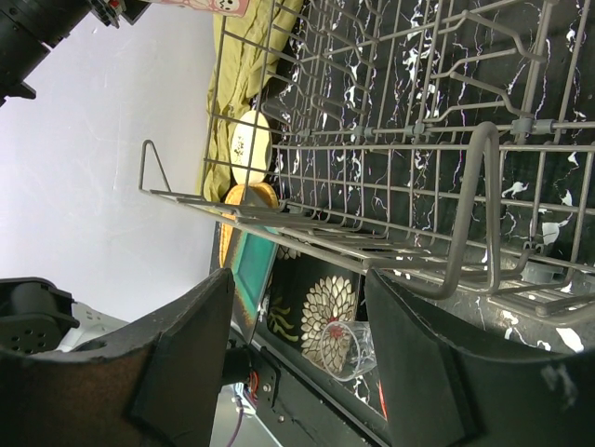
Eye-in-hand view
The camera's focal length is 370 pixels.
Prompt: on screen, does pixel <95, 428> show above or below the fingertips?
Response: below

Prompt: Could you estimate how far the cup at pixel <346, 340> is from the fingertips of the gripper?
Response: 14.1 in

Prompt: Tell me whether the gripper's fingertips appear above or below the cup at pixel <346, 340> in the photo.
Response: above

